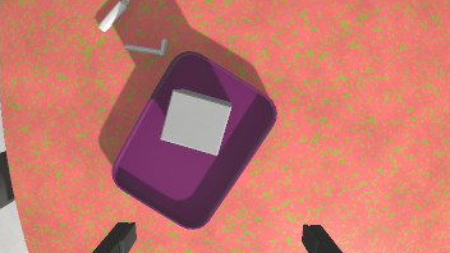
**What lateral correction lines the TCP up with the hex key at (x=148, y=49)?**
Left by 7.6 cm.

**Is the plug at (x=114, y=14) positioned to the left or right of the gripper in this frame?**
Left.

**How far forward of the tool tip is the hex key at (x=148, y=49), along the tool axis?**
17.5 cm.

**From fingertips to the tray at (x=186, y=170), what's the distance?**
19.0 cm.

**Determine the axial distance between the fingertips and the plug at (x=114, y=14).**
17.1 cm.

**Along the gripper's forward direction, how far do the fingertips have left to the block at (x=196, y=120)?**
11.7 cm.

